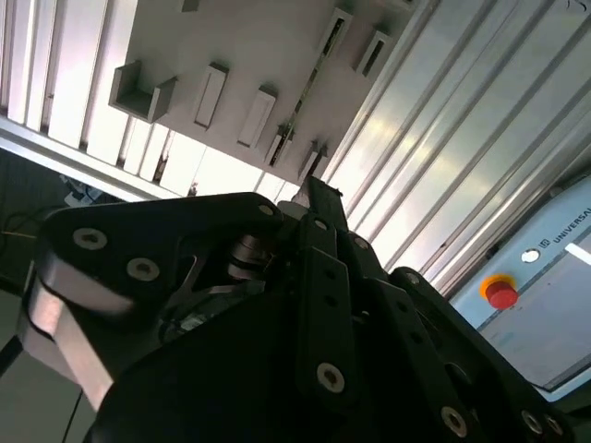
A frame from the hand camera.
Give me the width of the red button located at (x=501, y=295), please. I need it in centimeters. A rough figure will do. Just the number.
3
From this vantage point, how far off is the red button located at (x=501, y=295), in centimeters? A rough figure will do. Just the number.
38
